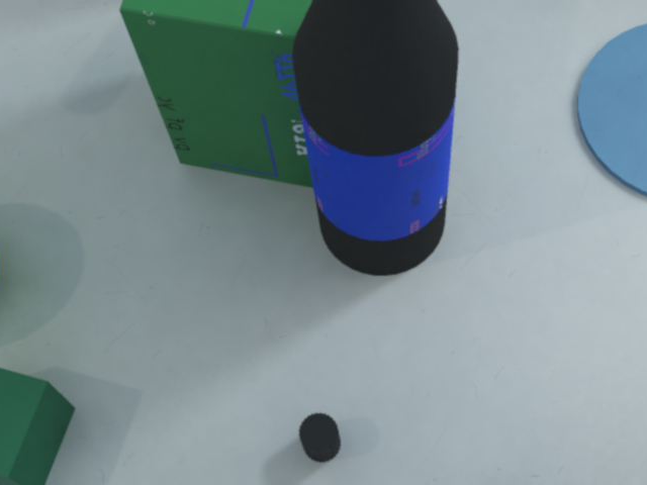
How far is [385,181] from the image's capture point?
16.22 inches

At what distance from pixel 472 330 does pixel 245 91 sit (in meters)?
0.148

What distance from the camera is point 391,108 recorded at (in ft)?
1.209

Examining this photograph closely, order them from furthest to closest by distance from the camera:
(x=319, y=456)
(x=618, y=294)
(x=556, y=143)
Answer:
(x=556, y=143)
(x=618, y=294)
(x=319, y=456)

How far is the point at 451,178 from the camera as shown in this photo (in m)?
0.517

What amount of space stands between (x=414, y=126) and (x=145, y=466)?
19.8 centimetres

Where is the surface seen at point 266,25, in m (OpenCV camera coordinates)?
(-0.022, -0.082, 0.408)

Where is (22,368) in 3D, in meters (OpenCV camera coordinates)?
(-0.137, 0.057, 0.492)

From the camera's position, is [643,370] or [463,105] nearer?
[643,370]

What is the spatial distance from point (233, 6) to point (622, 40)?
8.82 inches

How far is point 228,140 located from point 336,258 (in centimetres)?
7.4

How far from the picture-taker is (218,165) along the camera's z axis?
52.1 centimetres

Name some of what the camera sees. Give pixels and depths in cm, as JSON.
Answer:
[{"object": "box", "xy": [225, 82], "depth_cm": 44.7}, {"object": "cap", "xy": [319, 437], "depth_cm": 44.8}]

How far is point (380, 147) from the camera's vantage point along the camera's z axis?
0.388 m

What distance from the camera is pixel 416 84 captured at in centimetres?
36.5

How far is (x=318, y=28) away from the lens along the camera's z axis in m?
0.358

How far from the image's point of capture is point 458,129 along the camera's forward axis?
20.78 inches

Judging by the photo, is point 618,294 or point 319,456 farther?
point 618,294
